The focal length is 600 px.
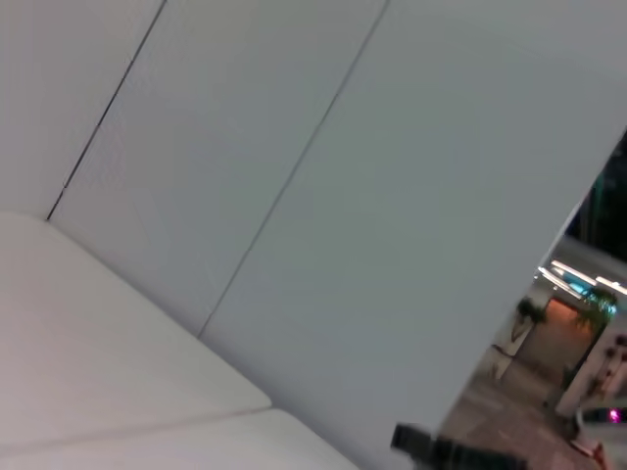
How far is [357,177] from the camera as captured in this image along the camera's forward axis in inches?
34.98

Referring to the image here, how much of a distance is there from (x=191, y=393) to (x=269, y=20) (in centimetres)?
60.1

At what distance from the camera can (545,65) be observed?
804 mm

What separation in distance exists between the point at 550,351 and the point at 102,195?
22.931 feet

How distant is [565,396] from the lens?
22.023 ft

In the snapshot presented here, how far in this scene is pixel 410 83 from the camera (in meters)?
0.872

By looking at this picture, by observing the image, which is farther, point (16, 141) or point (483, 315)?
point (16, 141)

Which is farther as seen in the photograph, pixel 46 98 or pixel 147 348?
pixel 46 98

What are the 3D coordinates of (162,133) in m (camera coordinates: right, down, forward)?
(-0.249, -0.180, 1.032)

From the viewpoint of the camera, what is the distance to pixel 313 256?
0.902 m

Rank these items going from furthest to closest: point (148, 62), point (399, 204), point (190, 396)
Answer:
point (148, 62) > point (399, 204) > point (190, 396)

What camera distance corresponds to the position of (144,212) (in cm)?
103.1

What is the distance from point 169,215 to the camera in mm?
1011

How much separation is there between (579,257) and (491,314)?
6857 mm

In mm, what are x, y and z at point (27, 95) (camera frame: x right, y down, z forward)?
(-436, -224, 944)

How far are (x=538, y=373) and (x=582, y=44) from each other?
275.34 inches

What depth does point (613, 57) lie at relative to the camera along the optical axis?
773 mm

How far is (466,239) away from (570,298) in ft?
22.723

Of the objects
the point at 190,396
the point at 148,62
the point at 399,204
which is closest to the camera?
the point at 190,396

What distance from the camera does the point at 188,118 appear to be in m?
1.015

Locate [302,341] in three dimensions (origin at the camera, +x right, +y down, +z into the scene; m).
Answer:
(-0.007, 0.155, 0.892)

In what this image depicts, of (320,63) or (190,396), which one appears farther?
(320,63)

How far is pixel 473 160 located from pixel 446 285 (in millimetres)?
177
